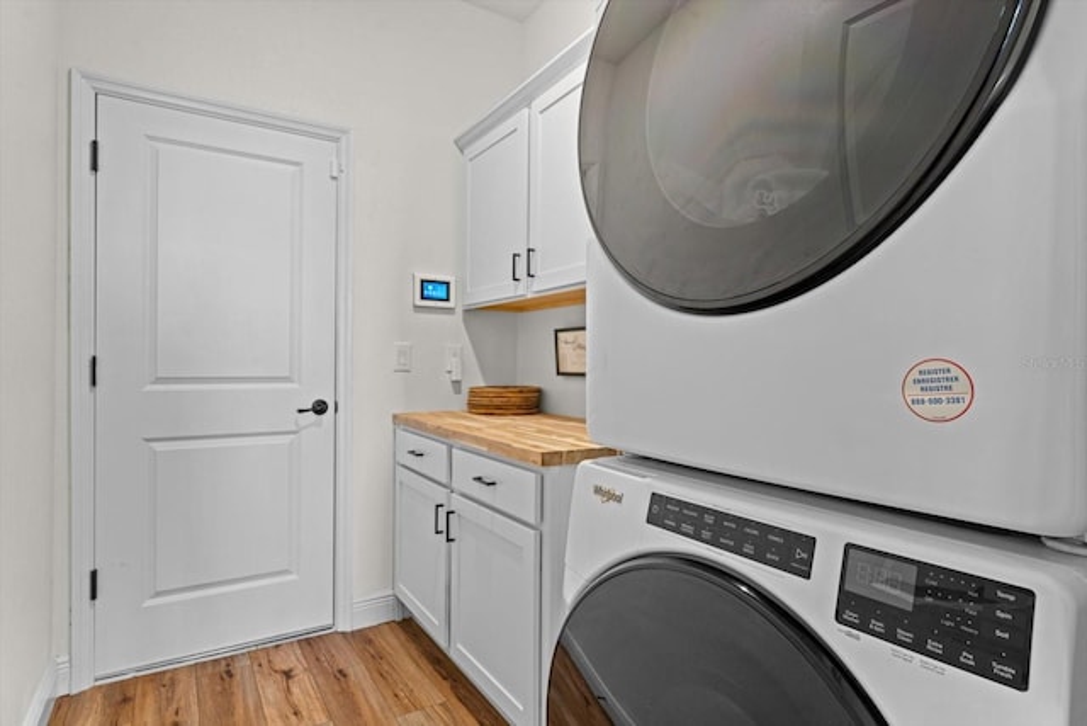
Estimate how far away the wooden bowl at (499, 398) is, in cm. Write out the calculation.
Endpoints: (466, 400), (541, 400)
Physical span ~ 31.3 cm
Span in pixels = 541 - 466 = 75 px
Focal length ~ 600 px
Depth = focal length * physical span / span in pixels = 600 * 31.3 / 75 = 250.4 cm
